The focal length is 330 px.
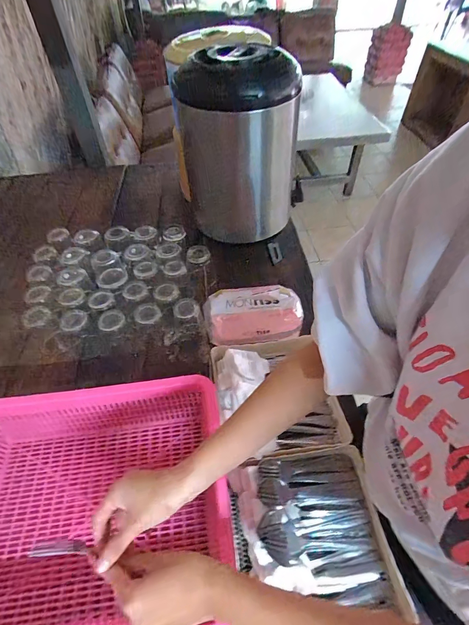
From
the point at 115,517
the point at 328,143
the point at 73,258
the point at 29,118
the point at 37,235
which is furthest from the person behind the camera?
the point at 328,143

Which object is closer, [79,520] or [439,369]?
[439,369]

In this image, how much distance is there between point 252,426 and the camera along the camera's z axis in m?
0.366

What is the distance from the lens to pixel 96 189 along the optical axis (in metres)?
1.267

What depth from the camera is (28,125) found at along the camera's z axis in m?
1.670

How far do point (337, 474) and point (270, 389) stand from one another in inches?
9.60

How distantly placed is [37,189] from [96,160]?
1061mm

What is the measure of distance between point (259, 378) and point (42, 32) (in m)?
1.265

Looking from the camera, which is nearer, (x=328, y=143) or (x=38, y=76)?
(x=38, y=76)

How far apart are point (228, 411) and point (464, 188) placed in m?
0.452

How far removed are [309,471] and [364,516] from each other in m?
0.096

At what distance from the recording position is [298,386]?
378 mm

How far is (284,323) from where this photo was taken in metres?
0.669

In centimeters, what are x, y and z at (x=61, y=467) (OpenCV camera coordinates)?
(-28.3, 25.3, 53.9)

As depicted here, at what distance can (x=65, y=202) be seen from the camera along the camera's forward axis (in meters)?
1.242

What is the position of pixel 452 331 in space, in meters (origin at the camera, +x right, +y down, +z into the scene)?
(0.152, 0.013, 0.228)

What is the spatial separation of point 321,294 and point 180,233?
1.907ft

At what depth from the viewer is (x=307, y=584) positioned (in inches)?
16.51

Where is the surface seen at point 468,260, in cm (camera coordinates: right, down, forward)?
(15.2, -3.4, 21.3)

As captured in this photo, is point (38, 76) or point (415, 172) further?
point (38, 76)

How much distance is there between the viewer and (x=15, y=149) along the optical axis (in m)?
1.542

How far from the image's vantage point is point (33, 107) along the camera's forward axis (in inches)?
68.13

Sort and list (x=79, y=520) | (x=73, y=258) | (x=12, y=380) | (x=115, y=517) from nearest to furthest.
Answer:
(x=115, y=517), (x=79, y=520), (x=12, y=380), (x=73, y=258)
